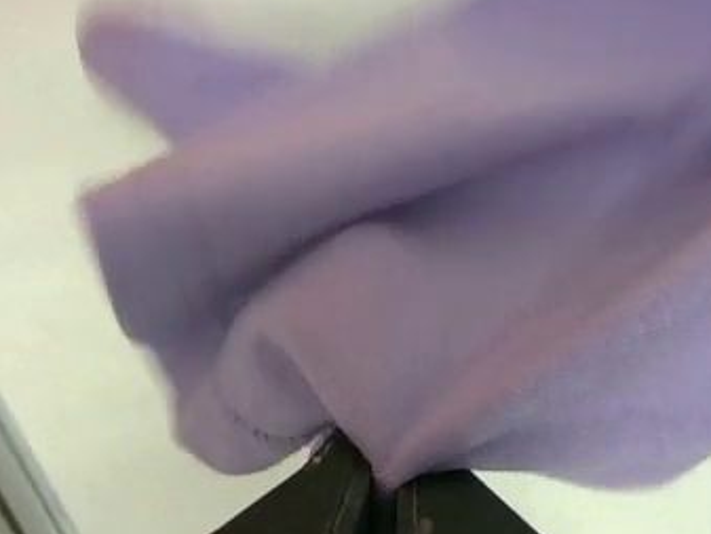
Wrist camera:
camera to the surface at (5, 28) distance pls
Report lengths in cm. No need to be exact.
27
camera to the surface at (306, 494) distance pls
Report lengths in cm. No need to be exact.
10
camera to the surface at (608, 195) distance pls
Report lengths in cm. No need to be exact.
20
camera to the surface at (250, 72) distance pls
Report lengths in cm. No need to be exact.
25
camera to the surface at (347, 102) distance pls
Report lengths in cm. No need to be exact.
22
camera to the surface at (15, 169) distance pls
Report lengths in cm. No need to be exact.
29
